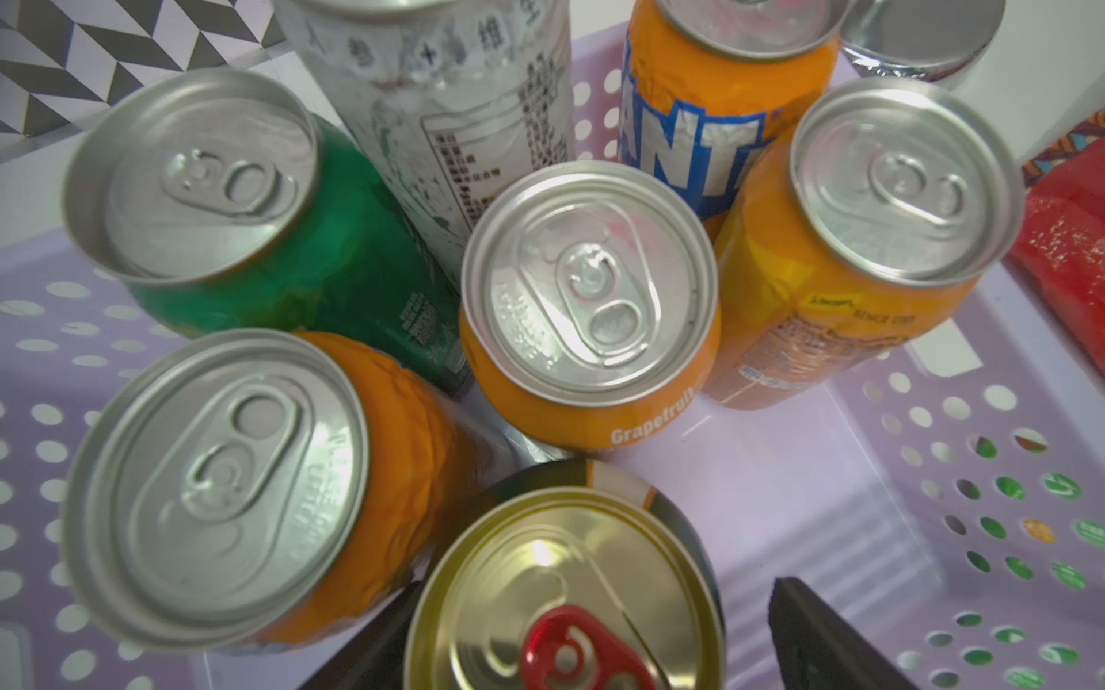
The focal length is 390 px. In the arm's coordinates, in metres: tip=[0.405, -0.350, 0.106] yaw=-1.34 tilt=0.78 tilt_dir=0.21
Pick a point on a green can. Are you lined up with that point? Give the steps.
Green can: at (198, 179)
Spot straight below the gripper: (584, 588)
Offset right in the picture: about -0.086 m
Offset up in the picture: about 0.084 m
Picture right, in the arm's axes = (cos(yaw), sin(yaw)) = (cos(-1.34), sin(-1.34)) = (0.229, -0.973)
Picture up, in the arm's axes = (-sin(yaw), cos(yaw)) = (0.973, 0.229)
Move = offset right * picture right + offset up * picture up = -0.086 * (0.229, -0.973) + 0.084 * (0.973, 0.229) = (0.062, 0.103) m
Goal = tip + move = (0.405, -0.350) + (0.062, 0.103) = (0.467, -0.247) m
Length of the move = sqrt(0.062^2 + 0.103^2) = 0.120 m
Lined up (within 0.02 m)? 0.120 >= 0.02, so no
